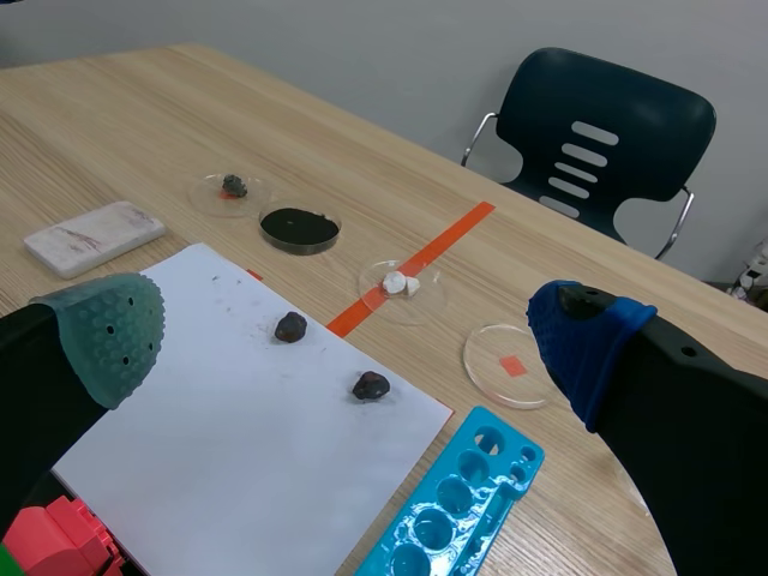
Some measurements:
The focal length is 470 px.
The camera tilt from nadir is 48 deg.
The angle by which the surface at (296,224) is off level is 1 deg.
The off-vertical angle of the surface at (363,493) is 89 deg.
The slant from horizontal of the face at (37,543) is 7 deg.
